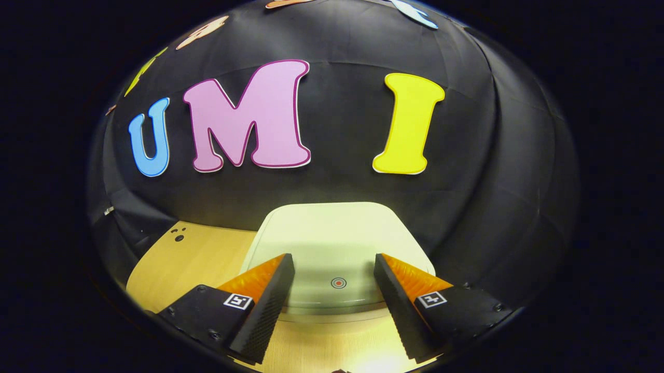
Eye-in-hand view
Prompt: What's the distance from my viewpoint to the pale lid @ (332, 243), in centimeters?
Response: 19.2 cm

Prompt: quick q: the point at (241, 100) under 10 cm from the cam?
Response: nope

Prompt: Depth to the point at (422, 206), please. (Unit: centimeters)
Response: 50.3 cm

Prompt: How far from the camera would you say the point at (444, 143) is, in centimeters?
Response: 36.2 cm

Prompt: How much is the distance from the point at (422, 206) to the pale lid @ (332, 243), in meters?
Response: 0.435 m

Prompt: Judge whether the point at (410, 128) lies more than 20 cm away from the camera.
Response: yep

